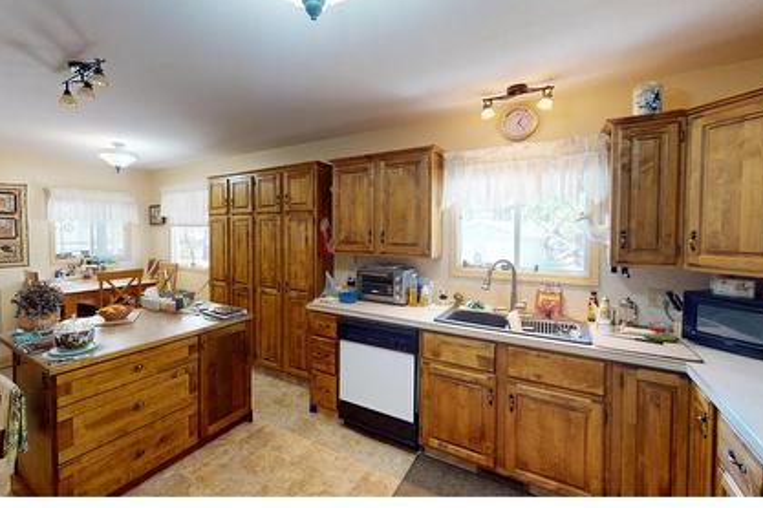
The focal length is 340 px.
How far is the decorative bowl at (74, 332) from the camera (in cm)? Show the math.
Edge pixels: (53, 334), (94, 334)
Real size ≈ 20.9 cm
Size in the image = 94 − 53 = 41 px
Distance = focal length × real size ÷ size in the image = 340 × 20.9 ÷ 41 = 173.3 cm
